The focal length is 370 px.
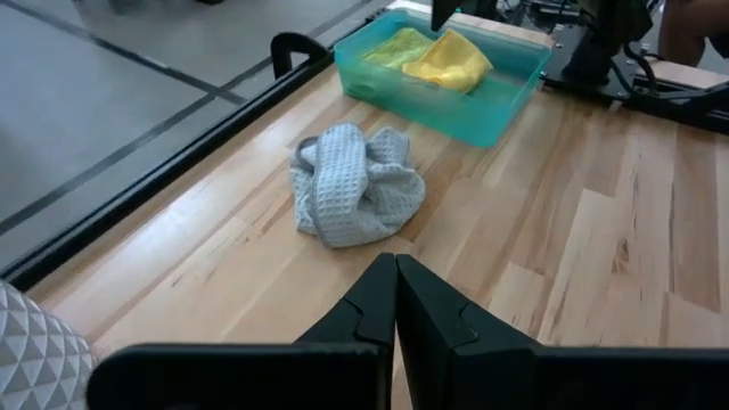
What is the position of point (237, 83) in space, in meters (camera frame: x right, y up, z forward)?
(-0.779, 0.750, 2.209)

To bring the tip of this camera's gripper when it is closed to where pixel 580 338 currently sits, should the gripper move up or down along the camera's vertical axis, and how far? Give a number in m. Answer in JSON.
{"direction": "down", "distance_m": 0.092}

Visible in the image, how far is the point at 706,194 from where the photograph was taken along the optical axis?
1.392 ft

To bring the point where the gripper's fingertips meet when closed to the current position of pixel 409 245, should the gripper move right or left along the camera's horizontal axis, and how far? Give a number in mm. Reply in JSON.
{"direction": "right", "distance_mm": 33}

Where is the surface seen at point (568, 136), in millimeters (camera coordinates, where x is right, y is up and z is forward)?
(272, 97, 493)

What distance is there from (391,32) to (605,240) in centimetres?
44.5

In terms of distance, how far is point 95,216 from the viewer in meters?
0.375

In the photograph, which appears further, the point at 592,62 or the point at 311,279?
the point at 592,62

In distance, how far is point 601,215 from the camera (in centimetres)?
40.2

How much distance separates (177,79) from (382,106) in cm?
217.9

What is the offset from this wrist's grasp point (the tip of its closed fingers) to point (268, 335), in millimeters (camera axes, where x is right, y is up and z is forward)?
(-93, -88, 201)

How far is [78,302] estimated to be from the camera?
0.327 meters

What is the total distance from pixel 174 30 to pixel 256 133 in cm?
281.0

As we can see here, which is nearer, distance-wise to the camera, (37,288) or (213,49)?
(37,288)

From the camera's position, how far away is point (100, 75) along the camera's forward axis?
225.6 cm

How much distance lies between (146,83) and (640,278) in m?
2.580

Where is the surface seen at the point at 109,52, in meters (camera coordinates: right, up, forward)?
(-1.719, 1.039, 2.438)

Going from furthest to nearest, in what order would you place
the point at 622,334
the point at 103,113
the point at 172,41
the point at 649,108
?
1. the point at 172,41
2. the point at 103,113
3. the point at 649,108
4. the point at 622,334

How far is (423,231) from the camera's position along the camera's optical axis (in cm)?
38.5

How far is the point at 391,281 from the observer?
0.272 feet

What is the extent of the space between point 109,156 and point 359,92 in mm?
1756

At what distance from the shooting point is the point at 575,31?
2.109ft

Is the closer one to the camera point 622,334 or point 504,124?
point 622,334

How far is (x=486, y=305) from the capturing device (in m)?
0.330

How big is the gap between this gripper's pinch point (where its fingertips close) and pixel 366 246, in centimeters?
26.3

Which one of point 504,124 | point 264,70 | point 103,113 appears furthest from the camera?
point 264,70

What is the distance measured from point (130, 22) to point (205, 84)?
1201 millimetres
